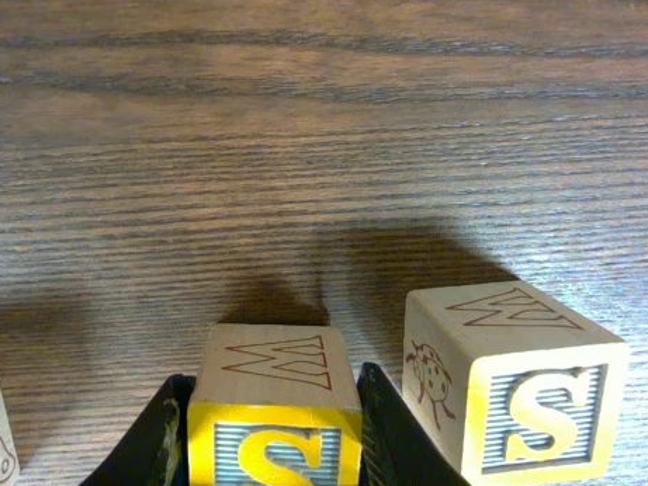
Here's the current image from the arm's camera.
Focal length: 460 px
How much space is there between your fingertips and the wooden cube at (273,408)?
about 0.019 meters
